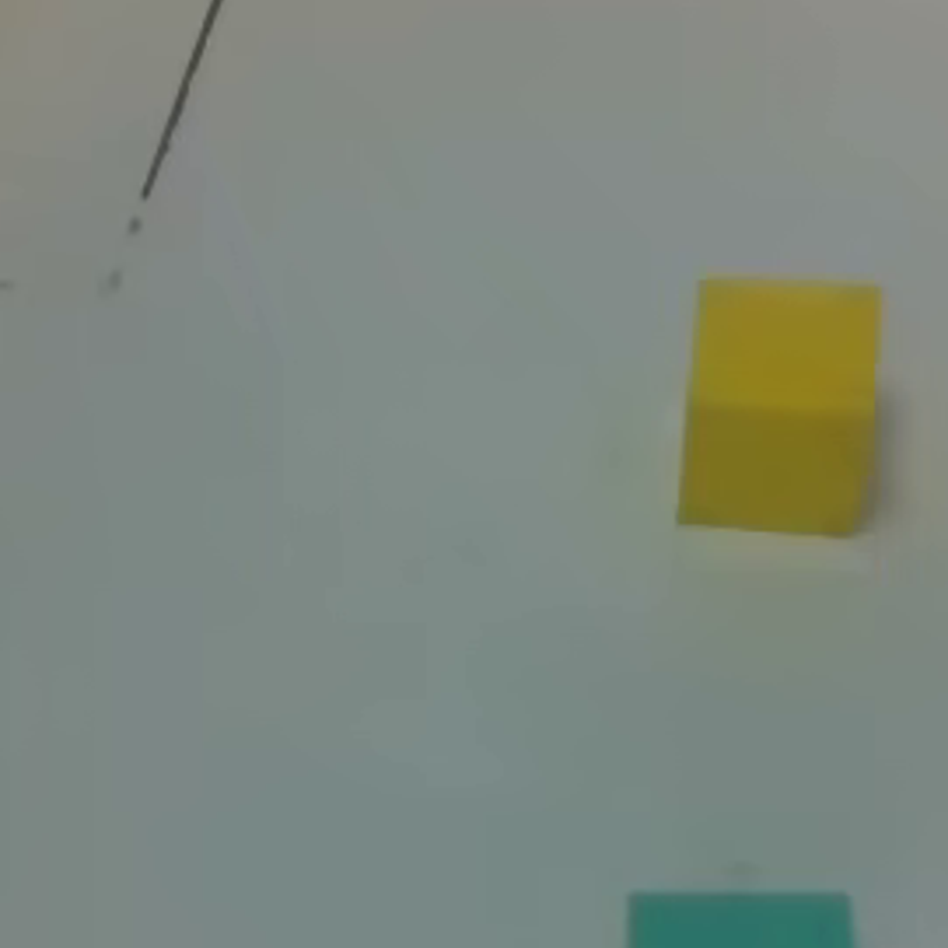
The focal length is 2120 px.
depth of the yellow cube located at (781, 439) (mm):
445
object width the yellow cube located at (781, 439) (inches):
1.5
